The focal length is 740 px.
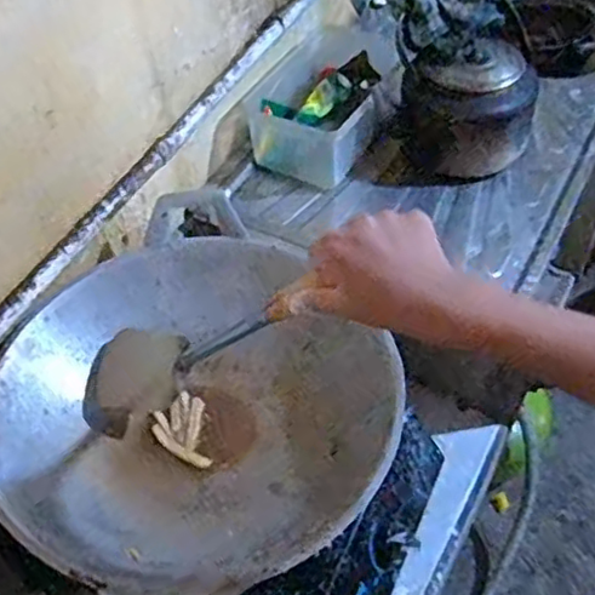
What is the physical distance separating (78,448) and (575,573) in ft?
3.51

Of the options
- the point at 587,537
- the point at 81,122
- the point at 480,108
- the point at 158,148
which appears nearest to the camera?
the point at 81,122

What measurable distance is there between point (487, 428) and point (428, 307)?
512 mm

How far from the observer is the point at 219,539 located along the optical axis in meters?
0.66

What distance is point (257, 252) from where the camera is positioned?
813 millimetres

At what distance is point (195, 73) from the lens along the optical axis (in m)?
0.89

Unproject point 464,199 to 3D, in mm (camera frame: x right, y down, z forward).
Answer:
(220, -129, 976)

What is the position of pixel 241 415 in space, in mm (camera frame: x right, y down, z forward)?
(-60, 126, 784)

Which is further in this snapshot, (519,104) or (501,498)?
(501,498)

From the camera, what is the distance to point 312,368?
796 millimetres

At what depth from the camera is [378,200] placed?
999 millimetres

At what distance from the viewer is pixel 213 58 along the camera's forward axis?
91.4 centimetres

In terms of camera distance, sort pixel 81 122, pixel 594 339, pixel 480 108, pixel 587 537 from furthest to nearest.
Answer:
1. pixel 587 537
2. pixel 480 108
3. pixel 81 122
4. pixel 594 339

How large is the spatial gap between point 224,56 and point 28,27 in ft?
1.05

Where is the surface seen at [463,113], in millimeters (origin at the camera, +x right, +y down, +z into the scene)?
(215, -238, 959)

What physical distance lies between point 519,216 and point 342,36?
39.4 cm

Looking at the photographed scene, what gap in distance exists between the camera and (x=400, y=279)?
1.484 feet

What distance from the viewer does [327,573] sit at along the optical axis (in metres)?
0.70

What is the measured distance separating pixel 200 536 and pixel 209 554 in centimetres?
2.8

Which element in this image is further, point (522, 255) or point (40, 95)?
point (522, 255)

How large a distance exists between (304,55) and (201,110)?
0.24 metres

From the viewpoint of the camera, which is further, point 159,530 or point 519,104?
point 519,104

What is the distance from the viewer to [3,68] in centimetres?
64.5
